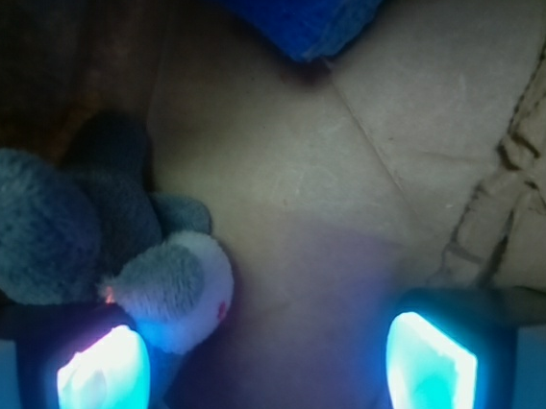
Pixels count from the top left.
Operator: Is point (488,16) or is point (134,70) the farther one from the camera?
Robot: point (134,70)
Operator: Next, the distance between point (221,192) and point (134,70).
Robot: 4.6 cm
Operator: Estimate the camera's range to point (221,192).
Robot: 8.9 cm
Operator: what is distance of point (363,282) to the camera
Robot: 7.8 cm
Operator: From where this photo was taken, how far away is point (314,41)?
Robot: 7.2 cm
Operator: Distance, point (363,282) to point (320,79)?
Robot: 5.2 cm
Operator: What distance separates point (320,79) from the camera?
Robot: 8.2 cm
